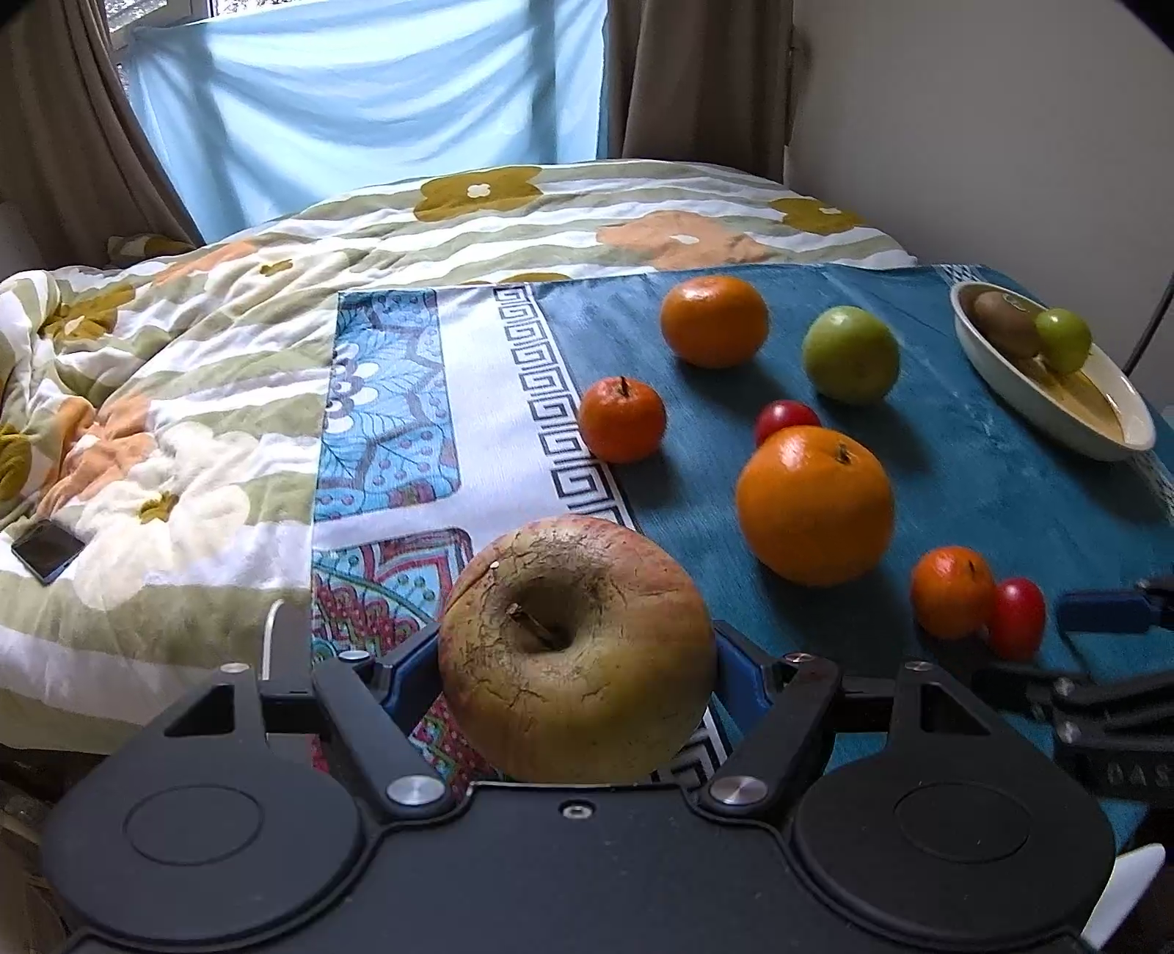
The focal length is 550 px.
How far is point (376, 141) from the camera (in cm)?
116.4
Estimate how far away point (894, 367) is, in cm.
24.6
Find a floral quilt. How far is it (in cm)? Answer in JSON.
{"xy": [184, 382], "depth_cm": 63.1}
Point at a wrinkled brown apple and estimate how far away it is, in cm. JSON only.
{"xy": [577, 657], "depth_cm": 11.3}
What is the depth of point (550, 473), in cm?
23.4
